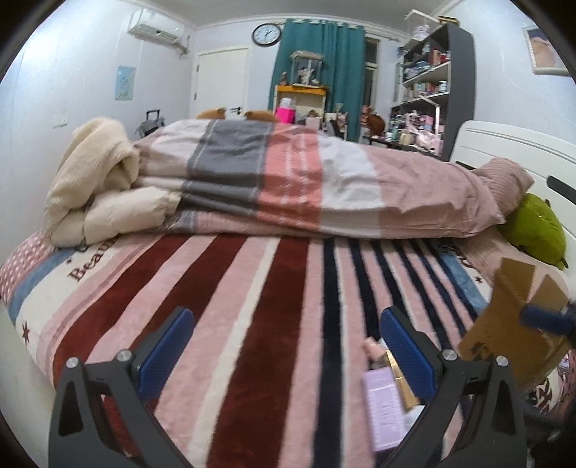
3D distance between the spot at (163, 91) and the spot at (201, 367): 122.1 inches
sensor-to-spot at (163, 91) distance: 78.1 inches
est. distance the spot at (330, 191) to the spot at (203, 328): 17.0 inches
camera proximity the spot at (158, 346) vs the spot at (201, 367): the spot at (158, 346)
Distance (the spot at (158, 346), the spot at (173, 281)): 12.9 inches
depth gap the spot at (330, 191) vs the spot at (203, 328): 10.2 inches
